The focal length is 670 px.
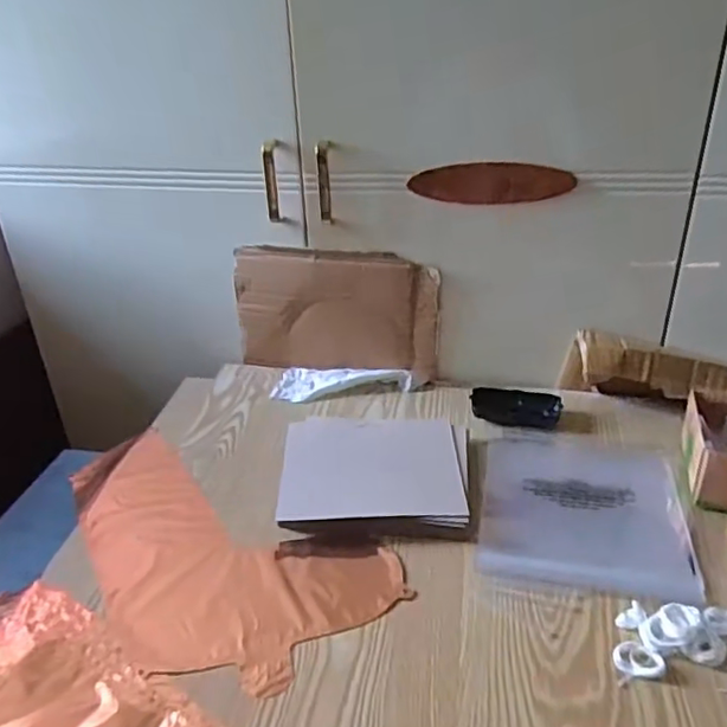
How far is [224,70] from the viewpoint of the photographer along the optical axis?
102.6cm

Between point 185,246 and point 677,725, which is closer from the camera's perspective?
point 677,725

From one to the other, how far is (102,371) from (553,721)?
2.916 feet

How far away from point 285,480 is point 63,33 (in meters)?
0.736

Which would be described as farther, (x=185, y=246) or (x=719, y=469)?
(x=185, y=246)

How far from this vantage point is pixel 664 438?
0.794 m

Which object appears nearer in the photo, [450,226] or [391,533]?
[391,533]

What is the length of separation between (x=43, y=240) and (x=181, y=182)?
0.764 ft

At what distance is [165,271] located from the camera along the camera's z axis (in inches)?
42.43

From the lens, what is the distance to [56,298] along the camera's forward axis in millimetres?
1074

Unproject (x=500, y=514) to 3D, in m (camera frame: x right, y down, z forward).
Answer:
(0.140, 0.155, 0.682)

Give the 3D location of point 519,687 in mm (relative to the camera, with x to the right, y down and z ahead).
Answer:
(123, 256, 527)

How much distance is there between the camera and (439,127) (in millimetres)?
788

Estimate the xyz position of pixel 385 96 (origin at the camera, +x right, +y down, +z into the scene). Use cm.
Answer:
(2.6, -31.1, 77.5)

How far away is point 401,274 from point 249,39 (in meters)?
0.464

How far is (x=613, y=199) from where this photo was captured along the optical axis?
2.608 ft

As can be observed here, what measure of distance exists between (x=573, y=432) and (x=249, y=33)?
755 millimetres

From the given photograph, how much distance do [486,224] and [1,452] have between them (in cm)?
89.8

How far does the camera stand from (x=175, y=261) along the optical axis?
1.068 metres

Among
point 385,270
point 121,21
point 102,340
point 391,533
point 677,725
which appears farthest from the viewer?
point 102,340

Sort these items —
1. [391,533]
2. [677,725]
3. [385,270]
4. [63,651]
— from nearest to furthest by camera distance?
[677,725], [63,651], [391,533], [385,270]

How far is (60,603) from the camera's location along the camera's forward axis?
0.613 meters

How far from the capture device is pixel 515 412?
2.739ft
